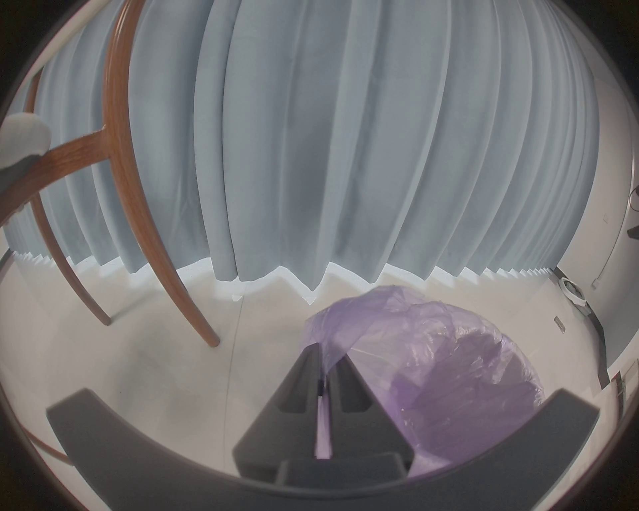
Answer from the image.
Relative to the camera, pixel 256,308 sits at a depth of sixteen inches.
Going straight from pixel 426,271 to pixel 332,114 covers twenty inches.
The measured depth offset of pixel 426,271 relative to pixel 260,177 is eight inches.
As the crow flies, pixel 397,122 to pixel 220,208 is sixteen inches.
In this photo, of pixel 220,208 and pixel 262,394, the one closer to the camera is pixel 262,394.
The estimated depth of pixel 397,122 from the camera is eleven inches.
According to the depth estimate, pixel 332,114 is nine inches from the camera.
